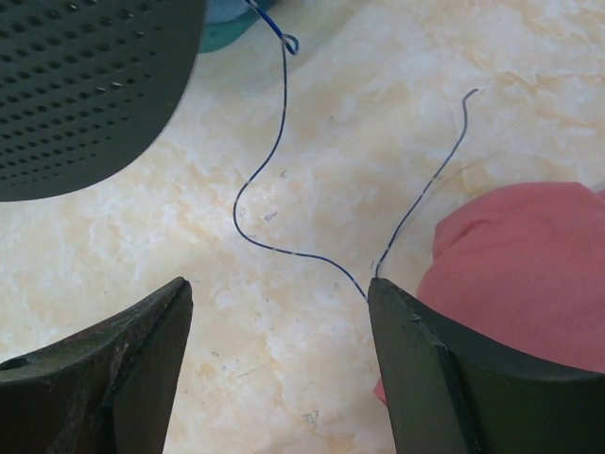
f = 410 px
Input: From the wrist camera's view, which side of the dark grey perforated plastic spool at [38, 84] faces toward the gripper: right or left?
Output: Right
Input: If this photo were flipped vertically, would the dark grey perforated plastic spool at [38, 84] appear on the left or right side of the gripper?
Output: Left
